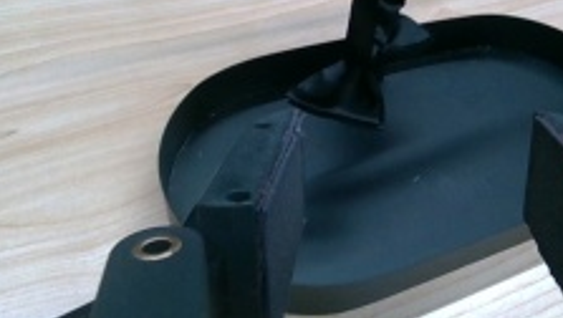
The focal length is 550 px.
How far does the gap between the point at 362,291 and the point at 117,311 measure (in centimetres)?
19.9

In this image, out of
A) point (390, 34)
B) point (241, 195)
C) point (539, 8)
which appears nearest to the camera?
point (241, 195)

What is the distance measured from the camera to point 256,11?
0.406m

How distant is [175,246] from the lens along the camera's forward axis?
72 millimetres

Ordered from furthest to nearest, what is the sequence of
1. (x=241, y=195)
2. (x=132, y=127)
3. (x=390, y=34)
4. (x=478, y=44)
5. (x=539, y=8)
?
(x=539, y=8) > (x=478, y=44) > (x=132, y=127) > (x=390, y=34) > (x=241, y=195)

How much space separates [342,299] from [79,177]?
0.502ft

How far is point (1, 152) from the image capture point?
31.6cm

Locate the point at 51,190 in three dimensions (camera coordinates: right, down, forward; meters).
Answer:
(-0.115, 0.015, 0.301)

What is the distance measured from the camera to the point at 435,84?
0.359m

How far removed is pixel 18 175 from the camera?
12.07 inches

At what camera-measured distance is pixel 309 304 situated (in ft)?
0.817

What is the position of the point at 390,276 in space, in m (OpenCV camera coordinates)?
(0.049, 0.052, 0.244)

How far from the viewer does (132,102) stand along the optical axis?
343 mm

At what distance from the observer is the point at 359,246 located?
0.917 ft

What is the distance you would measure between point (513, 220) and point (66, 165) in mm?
243

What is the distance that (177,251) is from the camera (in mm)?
70

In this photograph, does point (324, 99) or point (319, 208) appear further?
point (319, 208)

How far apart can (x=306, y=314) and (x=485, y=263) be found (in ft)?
0.318

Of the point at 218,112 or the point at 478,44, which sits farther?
the point at 478,44

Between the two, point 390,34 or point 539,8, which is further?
point 539,8

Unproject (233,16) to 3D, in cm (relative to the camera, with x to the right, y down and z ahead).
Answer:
(-3.4, -10.4, 40.2)

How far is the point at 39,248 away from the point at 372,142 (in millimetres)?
180

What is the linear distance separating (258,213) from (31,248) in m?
0.236
